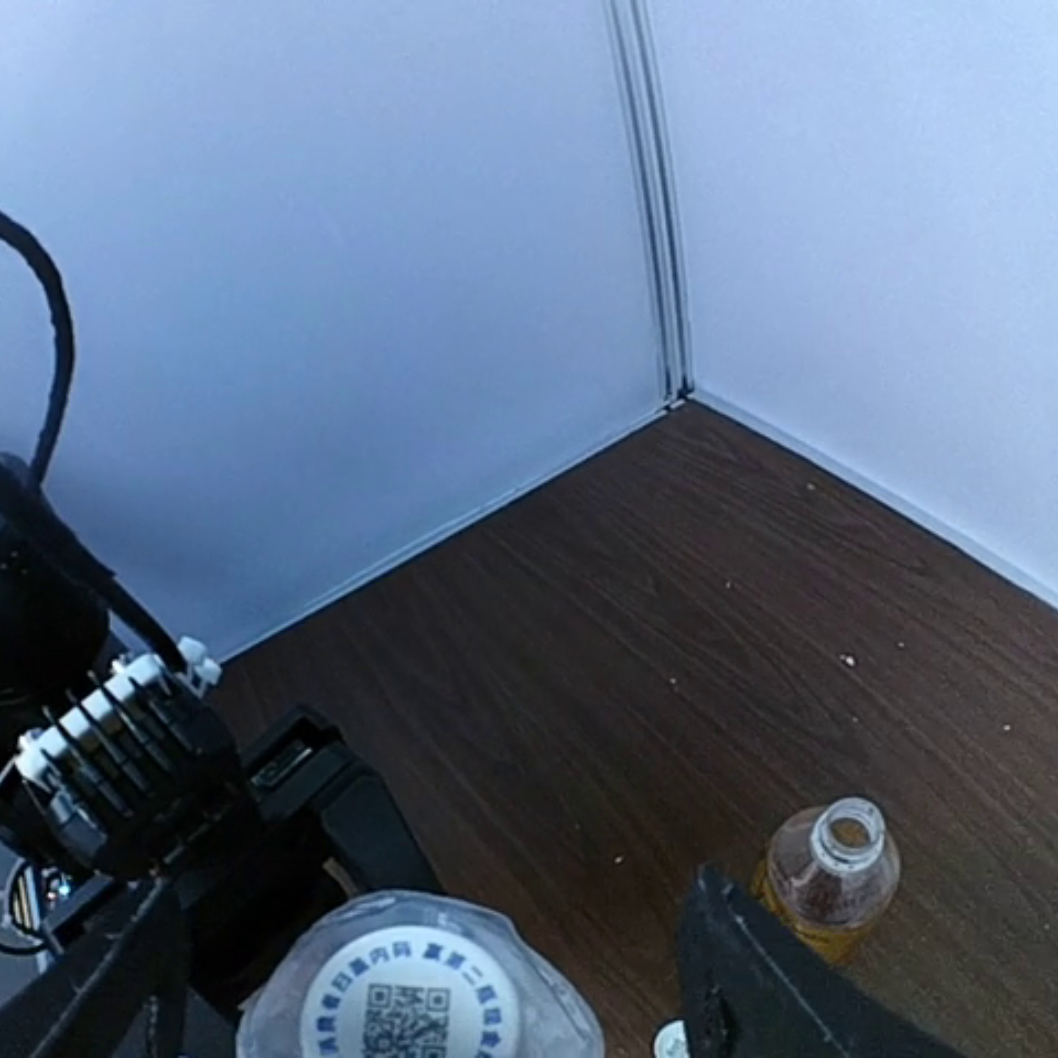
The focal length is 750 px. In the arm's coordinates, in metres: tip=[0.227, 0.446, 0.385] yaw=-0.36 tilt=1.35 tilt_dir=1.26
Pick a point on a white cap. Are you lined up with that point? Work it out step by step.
White cap: at (413, 986)
Spot straight below the gripper: (482, 994)
Gap right in the picture ~ -0.012 m
Gap up in the picture ~ 0.002 m
Picture right, in the arm's axes = (cos(yaw), sin(yaw)) = (cos(-0.36), sin(-0.36)) = (0.936, -0.352)
Picture up, in the arm's axes = (-sin(yaw), cos(yaw)) = (0.352, 0.936)
Move = gap right * picture right + gap up * picture up = -0.012 * (0.936, -0.352) + 0.002 * (0.352, 0.936) = (-0.011, 0.006) m
New position = tip + move = (0.227, 0.446) + (-0.011, 0.006) = (0.216, 0.452) m
Distance to move = sqrt((-0.011)**2 + 0.006**2) = 0.013 m
Lined up (within 0.02 m)? 0.013 < 0.02, so yes
